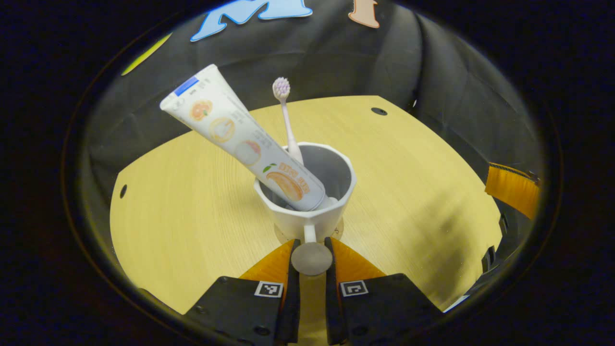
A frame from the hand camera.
From the look of it, pixel (203, 274) is 5 in from the camera.
From the look of it, pixel (279, 261) is 4 in from the camera.
From the look of it, pixel (349, 266) is 3 in from the camera.
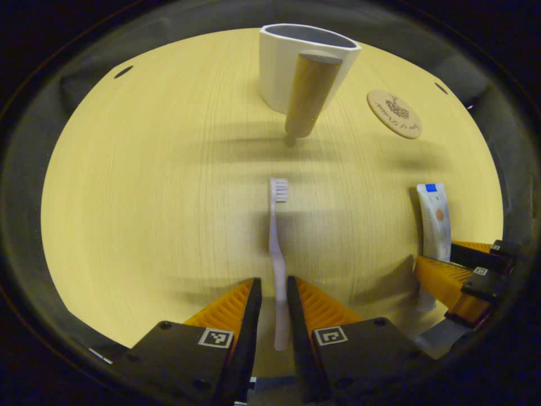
From the look of it, pixel (250, 195) is 6 in from the camera.
From the look of it, pixel (280, 222) is 5 in from the camera.
From the look of it, pixel (201, 295) is 5 in from the camera.
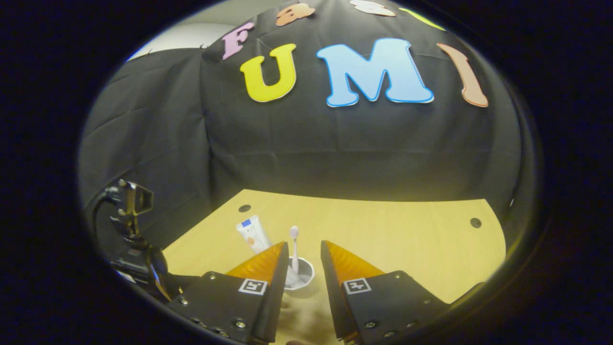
From the look of it, pixel (390, 84) is 13 in from the camera.
From the look of it, pixel (349, 78) is 16 in from the camera.
From the look of it, pixel (399, 251) is 11 in from the camera.
